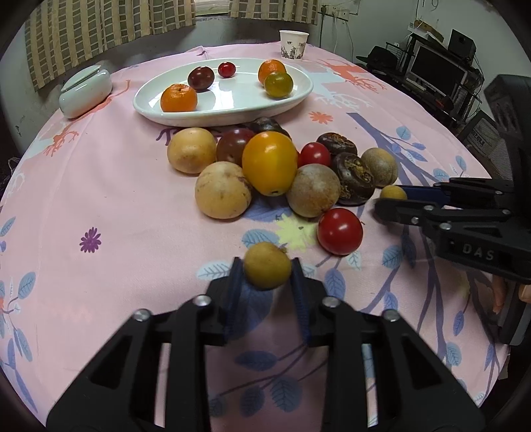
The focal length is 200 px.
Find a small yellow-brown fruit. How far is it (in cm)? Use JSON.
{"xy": [267, 265], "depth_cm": 10.7}
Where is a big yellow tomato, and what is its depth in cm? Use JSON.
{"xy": [269, 163], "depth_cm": 12.1}
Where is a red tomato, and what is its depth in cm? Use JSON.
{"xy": [339, 231], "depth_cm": 12.1}
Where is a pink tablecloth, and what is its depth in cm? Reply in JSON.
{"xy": [100, 186], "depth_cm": 15.7}
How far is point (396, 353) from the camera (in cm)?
4.5
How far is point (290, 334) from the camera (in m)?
0.10
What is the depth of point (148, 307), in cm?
10.5
